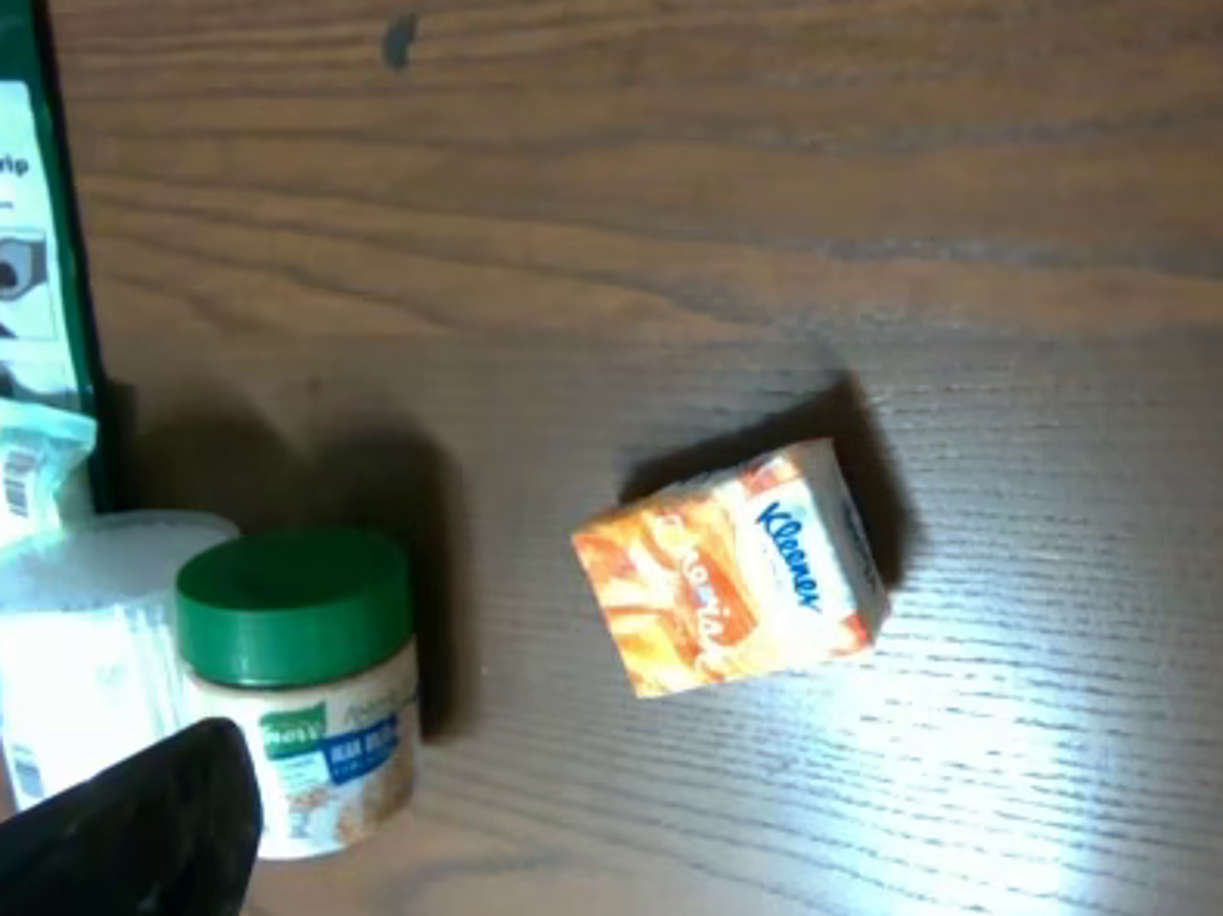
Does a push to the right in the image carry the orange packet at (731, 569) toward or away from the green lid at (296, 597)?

Away from

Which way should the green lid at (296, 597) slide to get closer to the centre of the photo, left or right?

Right

